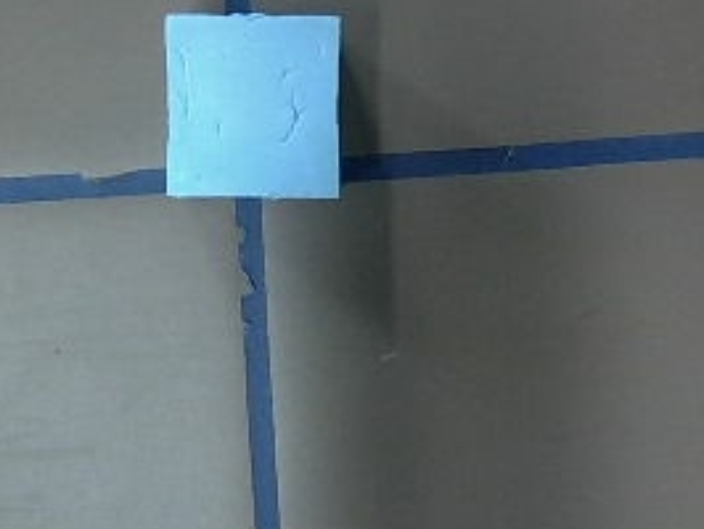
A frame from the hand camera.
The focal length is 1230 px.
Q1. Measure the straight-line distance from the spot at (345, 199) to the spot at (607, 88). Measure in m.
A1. Approximately 0.106 m.

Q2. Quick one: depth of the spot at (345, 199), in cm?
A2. Roughly 47.1 cm from the viewpoint.

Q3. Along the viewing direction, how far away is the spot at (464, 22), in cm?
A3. 46.6 cm or so.

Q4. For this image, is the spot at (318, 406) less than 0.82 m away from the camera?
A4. yes

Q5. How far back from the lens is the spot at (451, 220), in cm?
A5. About 47.4 cm.

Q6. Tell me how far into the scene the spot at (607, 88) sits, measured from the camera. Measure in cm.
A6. Roughly 47.1 cm from the viewpoint.

